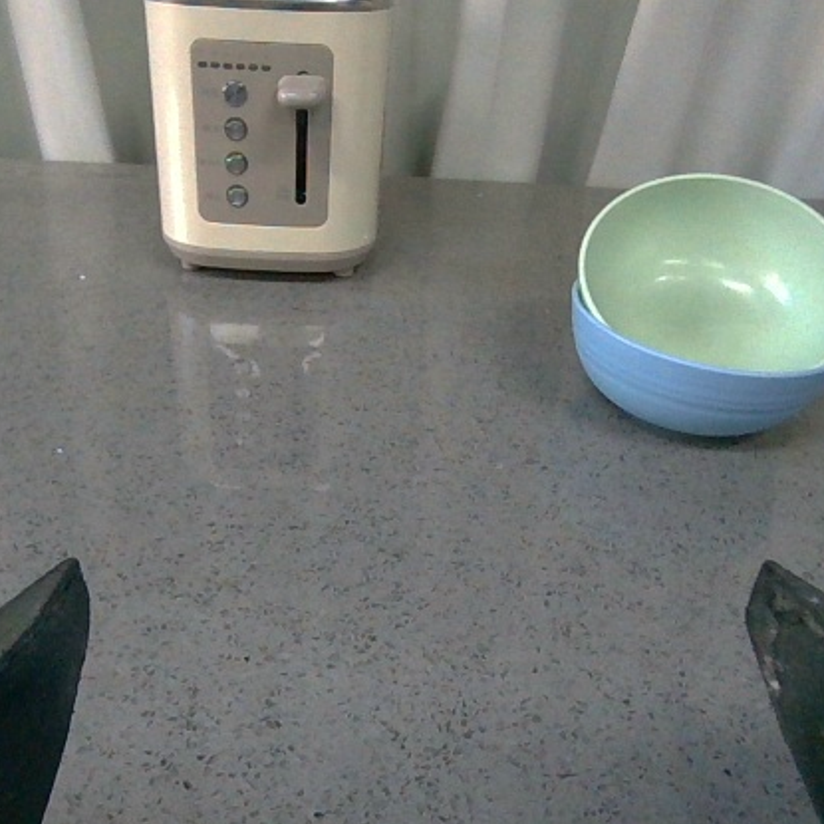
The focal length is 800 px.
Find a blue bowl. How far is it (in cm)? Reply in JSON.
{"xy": [684, 396], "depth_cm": 36.2}
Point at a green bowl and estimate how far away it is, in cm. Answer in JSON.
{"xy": [715, 271], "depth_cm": 43.4}
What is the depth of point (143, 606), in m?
0.291
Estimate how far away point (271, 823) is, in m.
0.221
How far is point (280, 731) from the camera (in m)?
0.247
